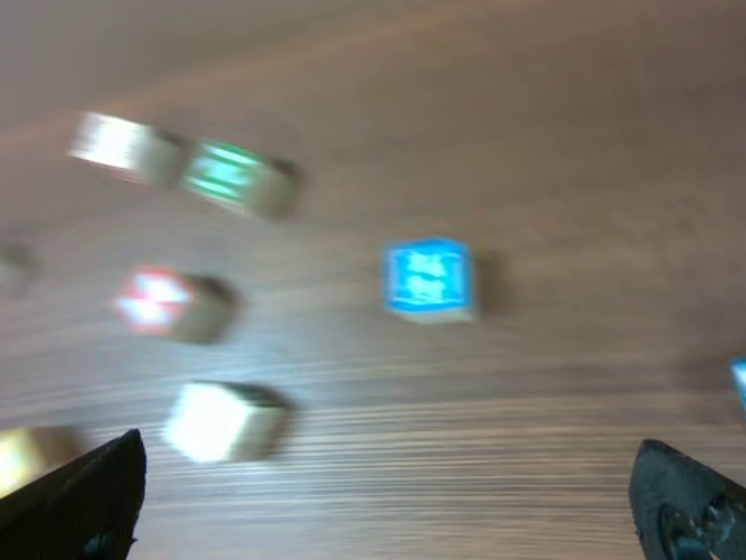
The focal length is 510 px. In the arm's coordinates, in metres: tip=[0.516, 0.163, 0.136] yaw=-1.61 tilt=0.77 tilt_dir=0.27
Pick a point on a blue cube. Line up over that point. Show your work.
Blue cube: at (429, 280)
Spot straight below the gripper: (479, 444)
Offset right in the picture ≈ -0.015 m
Offset up in the picture ≈ 0.069 m
Picture right, in the arm's axes = (cos(yaw), sin(yaw)) = (cos(-1.61), sin(-1.61)) = (-0.039, -0.999)
Picture up, in the arm's axes = (-sin(yaw), cos(yaw)) = (0.999, -0.039)
Move = offset right × picture right + offset up × picture up = -0.015 × (-0.039, -0.999) + 0.069 × (0.999, -0.039) = (0.070, 0.012) m
Target = tip + move = (0.516, 0.163) + (0.070, 0.012) = (0.586, 0.175) m
Length of the move = √(0.070² + 0.012²) = 0.071 m
Lined up to begin with (within 0.02 m)? 0.071 ≥ 0.02, so no
